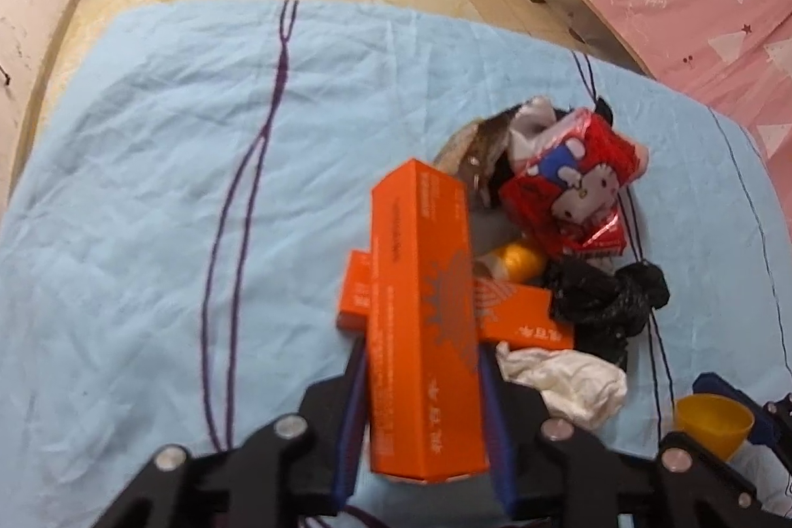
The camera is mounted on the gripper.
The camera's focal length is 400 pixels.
| breadth of the long orange box at (425, 419) | 3 cm |
| farther from viewpoint the blue cloth at (91, 322) vs the long orange box at (425, 419) | the blue cloth |
